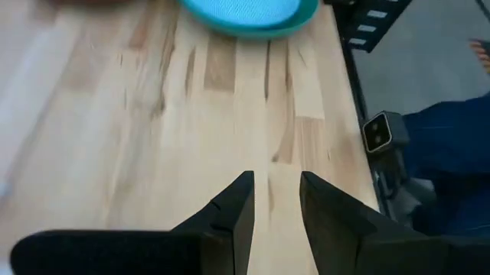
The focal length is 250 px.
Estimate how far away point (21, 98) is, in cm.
29.5
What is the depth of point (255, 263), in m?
0.261
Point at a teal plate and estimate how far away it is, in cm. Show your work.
Position in the image: (253, 22)
Edge pixels: (197, 19), (310, 19)
Apparent size = 310 − 197 = 113 px
Real size ≈ 17.8 cm
Depth = focal length × real size ÷ apparent size = 250 × 17.8 ÷ 113 = 39.4 cm
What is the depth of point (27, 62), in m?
0.318
